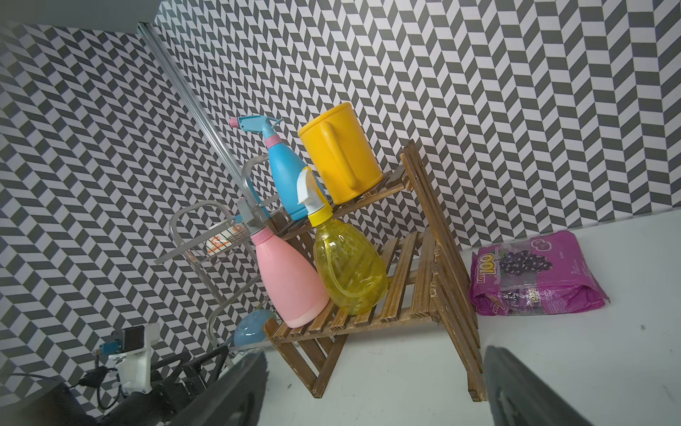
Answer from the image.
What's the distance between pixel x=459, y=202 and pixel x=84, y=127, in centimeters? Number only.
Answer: 94.7
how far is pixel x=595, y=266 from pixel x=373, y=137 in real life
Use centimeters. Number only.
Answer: 47.7
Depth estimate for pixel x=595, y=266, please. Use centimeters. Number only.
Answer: 38.5
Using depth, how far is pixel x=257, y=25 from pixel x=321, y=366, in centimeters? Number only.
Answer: 73.6
